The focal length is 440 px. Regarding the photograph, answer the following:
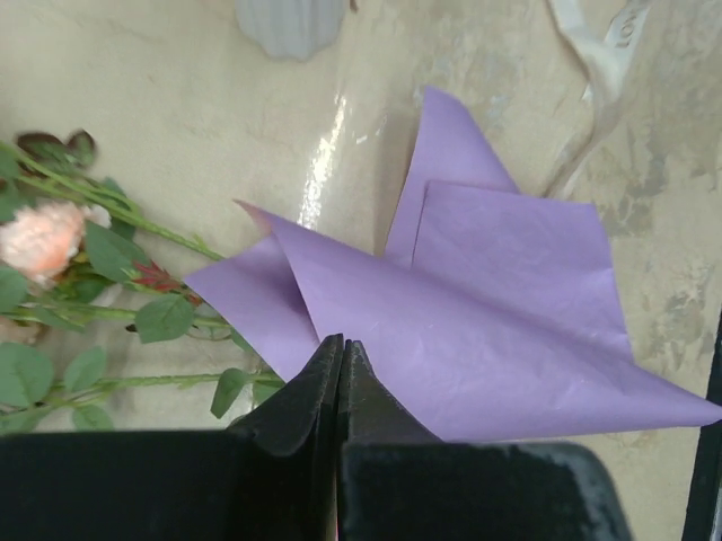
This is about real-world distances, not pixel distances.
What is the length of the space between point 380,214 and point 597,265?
0.533 ft

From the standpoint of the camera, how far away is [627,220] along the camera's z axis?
357mm

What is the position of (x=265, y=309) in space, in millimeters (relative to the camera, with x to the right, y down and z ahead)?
(-60, 21, 259)

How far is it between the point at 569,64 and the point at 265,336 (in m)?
0.322

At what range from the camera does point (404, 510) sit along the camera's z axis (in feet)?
0.099

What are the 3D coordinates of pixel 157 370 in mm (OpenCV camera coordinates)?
(-150, 69, 311)

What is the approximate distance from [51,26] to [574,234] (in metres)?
0.401

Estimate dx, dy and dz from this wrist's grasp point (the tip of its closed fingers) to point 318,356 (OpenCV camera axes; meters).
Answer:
(-0.005, -0.002, -0.027)

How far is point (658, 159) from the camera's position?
0.363 metres

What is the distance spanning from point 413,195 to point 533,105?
141 millimetres

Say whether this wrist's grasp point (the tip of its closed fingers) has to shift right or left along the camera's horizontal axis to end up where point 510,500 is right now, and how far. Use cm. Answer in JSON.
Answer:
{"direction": "right", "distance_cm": 1.8}

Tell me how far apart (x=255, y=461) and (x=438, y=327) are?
0.230 metres

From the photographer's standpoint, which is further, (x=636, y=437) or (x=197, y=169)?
(x=636, y=437)

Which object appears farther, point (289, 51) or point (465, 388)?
point (289, 51)

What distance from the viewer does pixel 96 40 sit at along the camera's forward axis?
31.6 centimetres

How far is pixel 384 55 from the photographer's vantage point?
0.340m

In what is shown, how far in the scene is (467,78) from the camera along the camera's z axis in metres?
0.347

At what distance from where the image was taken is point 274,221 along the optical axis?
273mm

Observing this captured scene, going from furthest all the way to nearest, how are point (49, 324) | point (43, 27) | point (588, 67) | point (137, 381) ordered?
point (588, 67) > point (43, 27) > point (137, 381) > point (49, 324)

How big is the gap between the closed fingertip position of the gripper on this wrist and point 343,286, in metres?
0.114

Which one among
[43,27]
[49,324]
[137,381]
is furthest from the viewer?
[43,27]

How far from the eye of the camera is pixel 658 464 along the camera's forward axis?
1.155 ft

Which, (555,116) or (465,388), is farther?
(555,116)

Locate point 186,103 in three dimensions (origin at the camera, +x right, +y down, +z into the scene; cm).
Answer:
(-13.4, -12.6, 32.1)

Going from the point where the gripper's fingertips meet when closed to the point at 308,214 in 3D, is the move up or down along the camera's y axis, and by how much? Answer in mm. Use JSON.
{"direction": "up", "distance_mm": 69}

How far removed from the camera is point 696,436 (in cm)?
35.7

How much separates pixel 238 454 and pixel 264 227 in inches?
11.77
